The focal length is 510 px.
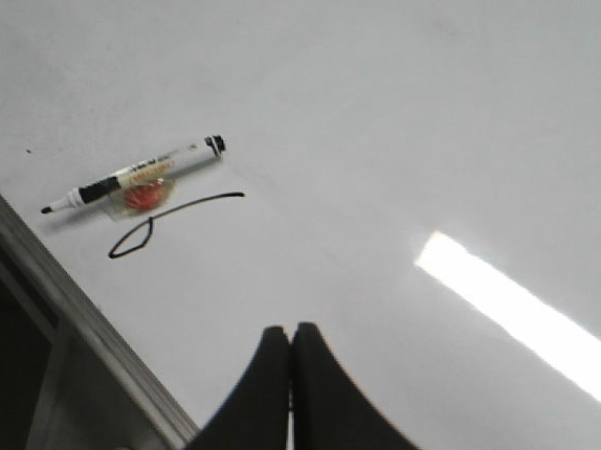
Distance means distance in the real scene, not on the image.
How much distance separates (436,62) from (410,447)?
0.383 metres

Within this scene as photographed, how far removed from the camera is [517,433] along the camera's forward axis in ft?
0.981

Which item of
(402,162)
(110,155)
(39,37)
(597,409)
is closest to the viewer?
(597,409)

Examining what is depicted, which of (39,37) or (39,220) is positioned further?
(39,37)

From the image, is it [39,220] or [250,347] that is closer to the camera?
[250,347]

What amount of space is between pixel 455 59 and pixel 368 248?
6.80 inches

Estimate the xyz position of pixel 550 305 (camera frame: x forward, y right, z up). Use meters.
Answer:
(0.325, 0.156, -0.050)

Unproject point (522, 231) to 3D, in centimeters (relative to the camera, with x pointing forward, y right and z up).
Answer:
(34.4, 14.8, -0.5)

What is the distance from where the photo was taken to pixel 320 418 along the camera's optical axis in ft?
0.251

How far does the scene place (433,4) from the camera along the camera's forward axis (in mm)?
428

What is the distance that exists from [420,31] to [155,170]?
0.783 ft

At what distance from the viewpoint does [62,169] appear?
1.343 feet

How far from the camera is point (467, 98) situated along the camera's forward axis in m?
0.390

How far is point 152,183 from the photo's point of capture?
382 millimetres

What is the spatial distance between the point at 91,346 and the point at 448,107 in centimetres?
30.5

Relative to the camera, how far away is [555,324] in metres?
0.320

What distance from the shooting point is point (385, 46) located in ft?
1.372

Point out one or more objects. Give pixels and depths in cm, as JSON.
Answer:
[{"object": "marker", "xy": [138, 176], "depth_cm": 37.4}]
